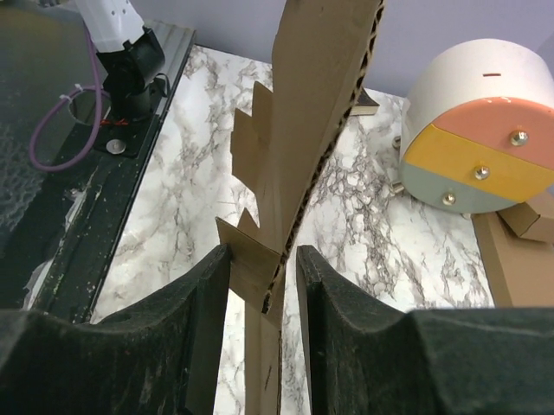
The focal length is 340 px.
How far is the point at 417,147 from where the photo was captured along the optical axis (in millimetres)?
530

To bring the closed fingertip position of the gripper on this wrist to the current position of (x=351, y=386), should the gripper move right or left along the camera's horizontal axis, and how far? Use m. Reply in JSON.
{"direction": "right", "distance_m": 0.020}

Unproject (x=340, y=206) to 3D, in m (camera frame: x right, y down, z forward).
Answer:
(0.109, -0.005, 0.601)

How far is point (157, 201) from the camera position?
0.53m

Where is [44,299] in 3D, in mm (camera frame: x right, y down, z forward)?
(-292, 113, 420)

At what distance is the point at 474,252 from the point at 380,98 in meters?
0.40

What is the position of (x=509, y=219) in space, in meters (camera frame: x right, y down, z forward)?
(0.412, 0.018, 0.603)

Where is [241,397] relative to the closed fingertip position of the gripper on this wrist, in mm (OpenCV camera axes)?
(-39, 211, 262)

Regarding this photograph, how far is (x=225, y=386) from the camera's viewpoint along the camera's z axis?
1.359ft

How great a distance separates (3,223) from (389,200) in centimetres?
60.7

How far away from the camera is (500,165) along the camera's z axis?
1.689 ft

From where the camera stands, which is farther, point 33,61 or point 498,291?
point 33,61

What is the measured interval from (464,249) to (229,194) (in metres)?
0.43

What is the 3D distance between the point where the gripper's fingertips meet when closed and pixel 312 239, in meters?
0.41

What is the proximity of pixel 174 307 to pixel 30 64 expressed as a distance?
0.74 meters

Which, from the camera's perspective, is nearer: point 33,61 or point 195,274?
point 195,274

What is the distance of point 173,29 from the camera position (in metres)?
0.76

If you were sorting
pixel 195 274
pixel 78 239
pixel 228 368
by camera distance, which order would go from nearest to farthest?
pixel 195 274, pixel 228 368, pixel 78 239

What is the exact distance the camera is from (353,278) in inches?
20.95

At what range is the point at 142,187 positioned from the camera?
0.53 m

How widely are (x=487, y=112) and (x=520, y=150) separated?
84 millimetres

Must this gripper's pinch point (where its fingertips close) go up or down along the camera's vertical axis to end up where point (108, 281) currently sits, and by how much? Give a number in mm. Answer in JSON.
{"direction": "down", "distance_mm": 78}

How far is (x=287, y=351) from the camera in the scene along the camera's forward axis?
0.45 metres

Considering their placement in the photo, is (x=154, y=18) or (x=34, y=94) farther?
(x=154, y=18)

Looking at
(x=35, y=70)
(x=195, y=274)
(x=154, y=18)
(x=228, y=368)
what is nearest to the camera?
(x=195, y=274)

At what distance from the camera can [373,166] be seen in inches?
26.49

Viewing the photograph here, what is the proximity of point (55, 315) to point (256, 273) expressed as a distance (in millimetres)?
390
